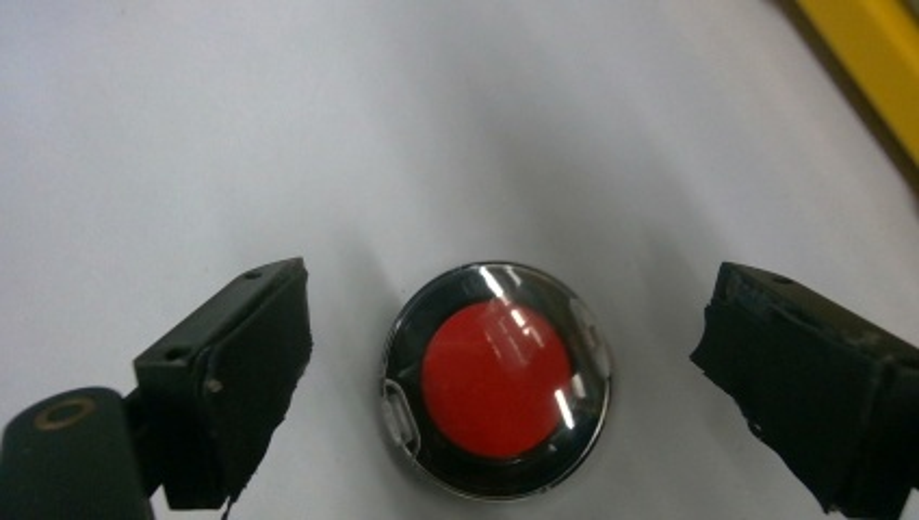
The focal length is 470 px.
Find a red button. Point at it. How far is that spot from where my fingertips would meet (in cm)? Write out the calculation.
Where the fingertips would meet: at (495, 286), depth: about 11.2 cm
Red button: at (497, 378), depth: about 12.6 cm
Ahead = object depth - fingertip depth = 12.6 - 11.2 = 1.4 cm
Right of the fingertips: about 0.2 cm
Down from the fingertips: about 2.5 cm
Straight-line distance = sqrt(ahead^2 + right^2 + down^2) = sqrt(1.4^2 + 0.2^2 + 2.5^2) = 2.9 cm
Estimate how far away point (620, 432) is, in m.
0.13
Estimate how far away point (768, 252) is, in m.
0.15
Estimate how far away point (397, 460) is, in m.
0.13
